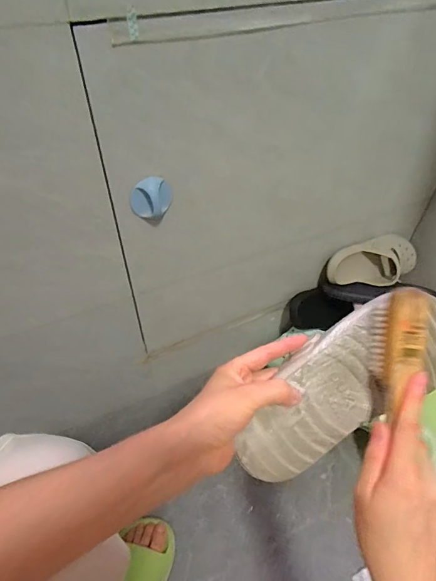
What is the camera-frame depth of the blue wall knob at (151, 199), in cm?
51.9
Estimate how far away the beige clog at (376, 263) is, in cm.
84.2
